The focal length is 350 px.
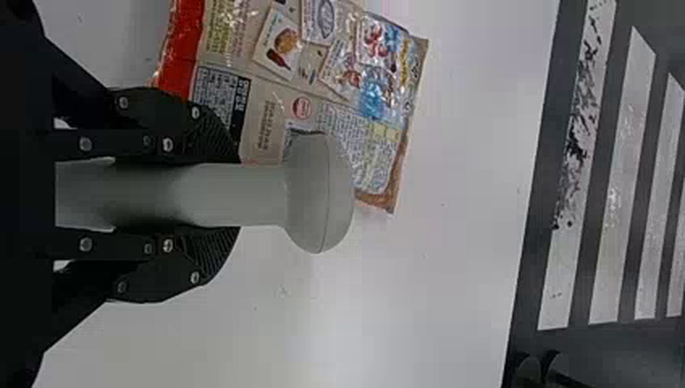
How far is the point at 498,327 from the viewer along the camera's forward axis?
1.666ft

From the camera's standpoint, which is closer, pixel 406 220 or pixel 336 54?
pixel 336 54

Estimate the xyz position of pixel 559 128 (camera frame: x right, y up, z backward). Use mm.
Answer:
(1264, 382, -2081)

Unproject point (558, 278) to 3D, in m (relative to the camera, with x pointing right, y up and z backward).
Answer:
(1.324, -0.545, -2.196)

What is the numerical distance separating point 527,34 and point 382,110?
1.126ft

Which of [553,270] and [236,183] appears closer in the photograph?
[236,183]

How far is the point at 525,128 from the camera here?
51.1 cm

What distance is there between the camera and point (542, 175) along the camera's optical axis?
2.004 m

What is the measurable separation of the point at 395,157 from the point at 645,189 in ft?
12.061

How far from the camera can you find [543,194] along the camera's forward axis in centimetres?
202.5

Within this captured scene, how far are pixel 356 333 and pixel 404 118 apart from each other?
0.718ft

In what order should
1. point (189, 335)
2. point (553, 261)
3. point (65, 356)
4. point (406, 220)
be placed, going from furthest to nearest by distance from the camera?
1. point (553, 261)
2. point (406, 220)
3. point (189, 335)
4. point (65, 356)

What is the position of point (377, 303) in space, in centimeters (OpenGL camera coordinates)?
(3.1, -11.7, -37.1)

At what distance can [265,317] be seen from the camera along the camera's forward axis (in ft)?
0.988

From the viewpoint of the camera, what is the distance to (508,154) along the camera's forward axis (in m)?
0.488

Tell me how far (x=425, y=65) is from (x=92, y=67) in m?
0.308

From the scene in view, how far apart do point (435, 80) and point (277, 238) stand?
253 mm

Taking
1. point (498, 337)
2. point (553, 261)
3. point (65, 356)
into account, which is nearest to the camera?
point (65, 356)

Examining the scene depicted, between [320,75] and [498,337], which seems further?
[498,337]

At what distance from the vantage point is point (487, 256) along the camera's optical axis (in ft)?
1.563

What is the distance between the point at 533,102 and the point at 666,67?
372.6cm

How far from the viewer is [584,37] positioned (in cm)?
218.2

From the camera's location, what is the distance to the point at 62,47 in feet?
0.699
